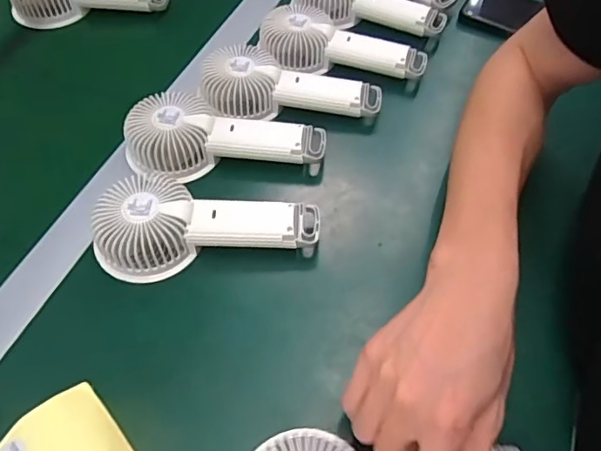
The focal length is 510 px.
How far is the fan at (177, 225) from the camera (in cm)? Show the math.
Endpoints: (91, 227), (319, 227)
Real span ~ 18.8 cm
Span in the image = 319 - 91 = 228 px
Depth = focal length * real span / span in the image = 510 * 18.8 / 228 = 42.1 cm
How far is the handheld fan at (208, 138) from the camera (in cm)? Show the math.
Endpoints: (123, 123), (319, 171)
Real span ~ 18.7 cm
Span in the image = sqrt((319 - 123)**2 + (171 - 123)**2) = 202 px
Depth = focal length * real span / span in the image = 510 * 18.7 / 202 = 47.2 cm
